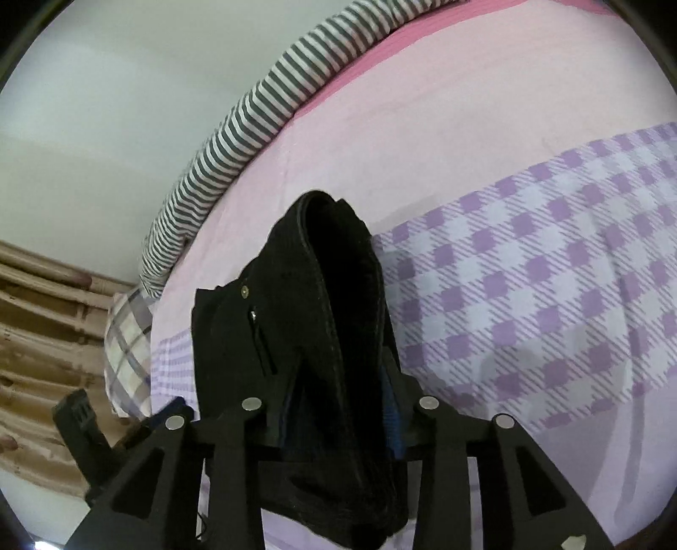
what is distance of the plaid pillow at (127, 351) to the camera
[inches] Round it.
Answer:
26in from the camera.
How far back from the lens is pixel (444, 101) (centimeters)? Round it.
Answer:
I'd estimate 17cm.
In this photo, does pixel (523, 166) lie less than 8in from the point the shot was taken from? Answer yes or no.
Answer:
Yes
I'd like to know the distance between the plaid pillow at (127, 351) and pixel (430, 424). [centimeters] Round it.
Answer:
It's about 97cm.
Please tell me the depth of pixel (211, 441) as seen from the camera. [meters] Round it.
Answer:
It's roughly 0.07m from the lens.
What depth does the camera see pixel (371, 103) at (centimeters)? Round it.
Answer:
Around 23cm.
